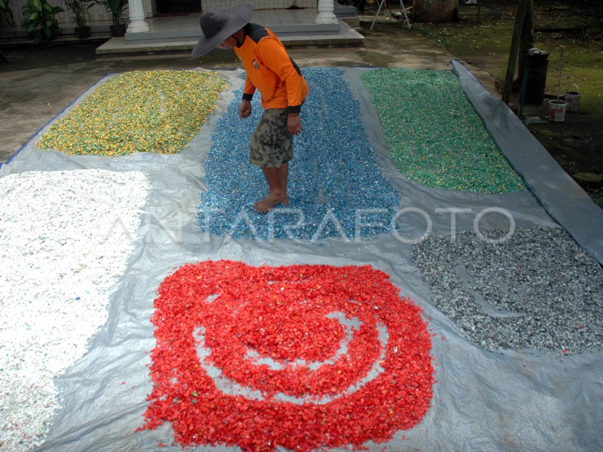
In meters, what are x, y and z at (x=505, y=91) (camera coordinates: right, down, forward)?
(2.16, -1.42, 5.53)

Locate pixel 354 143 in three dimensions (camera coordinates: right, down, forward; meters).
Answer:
(0.48, -0.75, 4.73)

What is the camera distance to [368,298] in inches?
112

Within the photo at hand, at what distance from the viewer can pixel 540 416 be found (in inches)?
86.8

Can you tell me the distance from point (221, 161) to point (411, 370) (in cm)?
267

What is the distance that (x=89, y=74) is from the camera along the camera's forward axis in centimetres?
757

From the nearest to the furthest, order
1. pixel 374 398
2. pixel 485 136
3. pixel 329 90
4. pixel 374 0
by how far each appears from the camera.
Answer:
pixel 374 398 → pixel 485 136 → pixel 329 90 → pixel 374 0

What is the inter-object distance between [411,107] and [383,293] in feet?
10.4

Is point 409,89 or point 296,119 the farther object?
point 409,89

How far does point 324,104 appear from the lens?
18.4 ft

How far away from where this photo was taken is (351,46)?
28.8 feet

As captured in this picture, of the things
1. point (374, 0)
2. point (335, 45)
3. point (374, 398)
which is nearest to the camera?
point (374, 398)

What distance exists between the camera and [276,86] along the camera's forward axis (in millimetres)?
3320

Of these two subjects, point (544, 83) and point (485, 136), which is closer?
point (485, 136)

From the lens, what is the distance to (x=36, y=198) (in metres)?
3.83

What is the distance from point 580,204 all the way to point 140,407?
3166 millimetres

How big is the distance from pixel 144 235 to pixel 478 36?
334 inches

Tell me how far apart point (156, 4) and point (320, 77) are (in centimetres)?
563

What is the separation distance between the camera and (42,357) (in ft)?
8.14

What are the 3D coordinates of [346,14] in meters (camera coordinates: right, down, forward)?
(0.91, -4.30, 10.66)

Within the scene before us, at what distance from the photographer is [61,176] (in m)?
4.13

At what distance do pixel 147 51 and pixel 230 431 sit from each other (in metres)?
7.80

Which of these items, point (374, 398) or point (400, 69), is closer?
point (374, 398)
